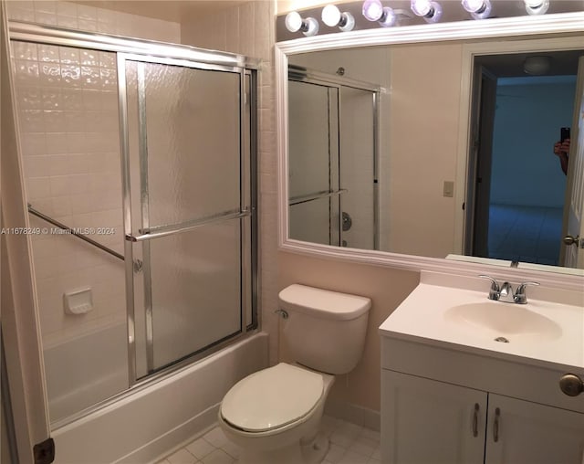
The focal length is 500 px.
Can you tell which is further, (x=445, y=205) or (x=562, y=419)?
(x=445, y=205)

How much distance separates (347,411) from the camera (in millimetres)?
2498

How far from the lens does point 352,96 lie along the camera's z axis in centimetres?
228

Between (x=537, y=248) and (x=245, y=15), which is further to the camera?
(x=245, y=15)

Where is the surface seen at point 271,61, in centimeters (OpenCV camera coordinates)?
(-10, -83, 245)

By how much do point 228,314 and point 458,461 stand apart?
4.39 ft

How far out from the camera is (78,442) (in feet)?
6.36

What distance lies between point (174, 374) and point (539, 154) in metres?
1.78

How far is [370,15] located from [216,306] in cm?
154

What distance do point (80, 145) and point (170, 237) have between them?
0.69 m

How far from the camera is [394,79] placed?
2.12m

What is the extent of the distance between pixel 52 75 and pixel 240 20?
3.06ft

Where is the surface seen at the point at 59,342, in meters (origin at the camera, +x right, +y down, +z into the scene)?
(-1.14, 0.54, 2.47)

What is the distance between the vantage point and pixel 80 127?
8.07ft

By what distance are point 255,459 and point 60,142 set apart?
1695mm

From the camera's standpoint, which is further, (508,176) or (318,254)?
(318,254)

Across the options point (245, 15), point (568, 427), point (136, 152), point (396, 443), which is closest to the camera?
point (568, 427)

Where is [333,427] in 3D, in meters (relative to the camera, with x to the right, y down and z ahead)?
(0.20, 0.95, 2.46)

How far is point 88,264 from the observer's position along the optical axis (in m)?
2.57

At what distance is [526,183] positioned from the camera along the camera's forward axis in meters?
1.89

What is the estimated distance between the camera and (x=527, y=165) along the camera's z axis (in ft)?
6.16

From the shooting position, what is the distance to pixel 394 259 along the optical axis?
221cm

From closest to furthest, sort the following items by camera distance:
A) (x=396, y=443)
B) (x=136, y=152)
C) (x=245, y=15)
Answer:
(x=396, y=443)
(x=136, y=152)
(x=245, y=15)
